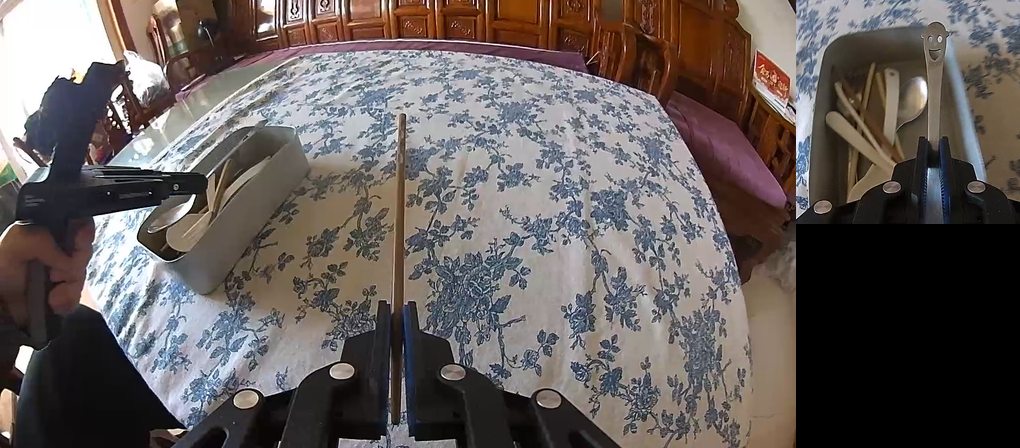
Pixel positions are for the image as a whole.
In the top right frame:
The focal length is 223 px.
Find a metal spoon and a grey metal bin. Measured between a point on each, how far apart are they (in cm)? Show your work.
Metal spoon: pixel (912, 97), depth ≈ 20.8 cm
Grey metal bin: pixel (818, 95), depth ≈ 16.9 cm
Difference across the image ≈ 7.7 cm
Depth difference = 20.8 − 16.9 = 3.9 cm
Straight-line distance = √(difference across the image² + depth difference²) = √(7.7² + 3.9²) = 8.6 cm
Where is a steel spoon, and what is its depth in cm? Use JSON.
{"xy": [934, 73], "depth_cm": 12.6}
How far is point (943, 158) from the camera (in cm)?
9.9
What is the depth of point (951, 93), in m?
0.23
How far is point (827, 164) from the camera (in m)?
0.16
